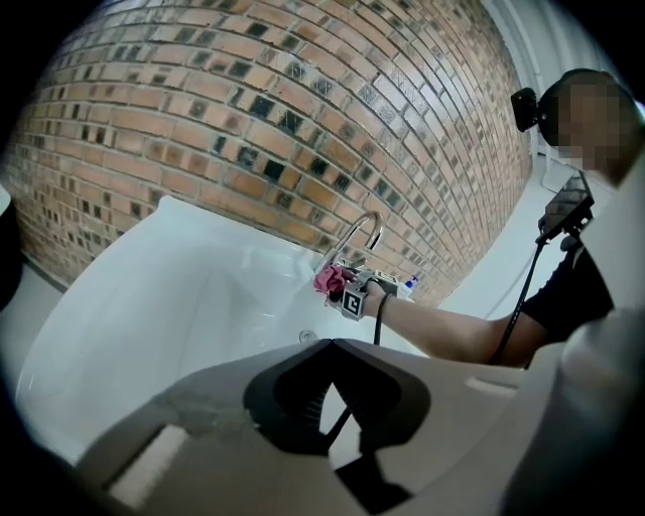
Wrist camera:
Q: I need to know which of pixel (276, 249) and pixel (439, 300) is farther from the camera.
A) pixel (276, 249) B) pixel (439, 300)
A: B
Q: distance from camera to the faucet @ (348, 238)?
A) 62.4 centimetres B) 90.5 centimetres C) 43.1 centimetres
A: C
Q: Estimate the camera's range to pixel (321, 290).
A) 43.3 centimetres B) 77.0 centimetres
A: A
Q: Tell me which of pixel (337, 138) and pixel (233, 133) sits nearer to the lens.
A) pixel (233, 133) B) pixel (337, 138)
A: A
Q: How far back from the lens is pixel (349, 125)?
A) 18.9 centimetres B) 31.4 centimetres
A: B
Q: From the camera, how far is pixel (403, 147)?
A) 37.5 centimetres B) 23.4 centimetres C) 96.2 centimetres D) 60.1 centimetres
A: A
